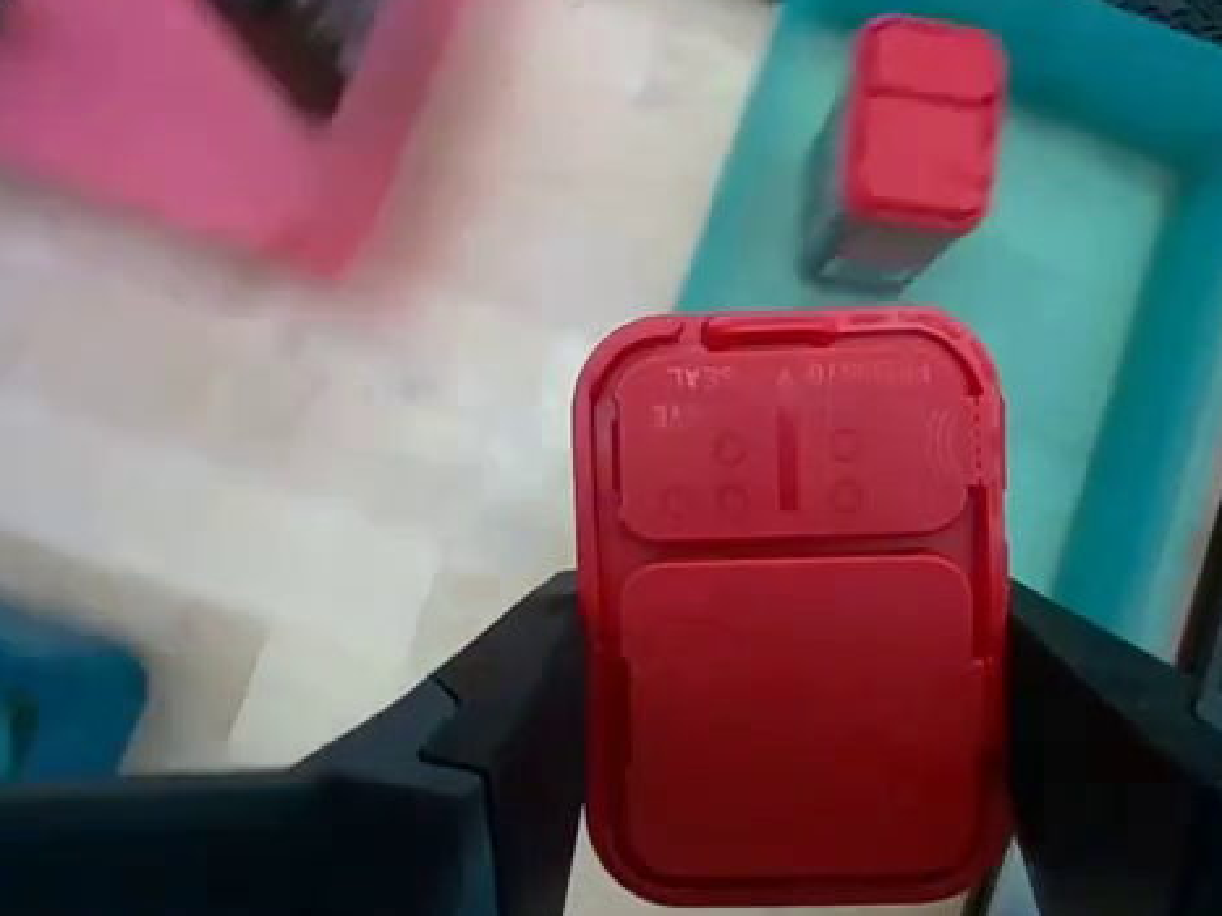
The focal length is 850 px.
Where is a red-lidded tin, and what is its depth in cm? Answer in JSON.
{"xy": [904, 155], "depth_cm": 26.6}
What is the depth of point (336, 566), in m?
0.319
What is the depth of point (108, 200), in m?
0.323
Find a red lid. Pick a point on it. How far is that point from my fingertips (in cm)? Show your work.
Where the fingertips would meet: at (798, 606), depth ~ 10.9 cm
Red lid: at (794, 454), depth ~ 9.2 cm
Forward = object depth - fingertip depth = 9.2 - 10.9 = -1.7 cm
Right of the fingertips ~ -0.2 cm
Down from the fingertips ~ -1.9 cm
Total distance = sqrt(forward**2 + right**2 + down**2) = sqrt((-1.7)**2 + (-0.2)**2 + (-1.9)**2) = 2.6 cm
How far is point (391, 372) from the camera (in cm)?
32.7
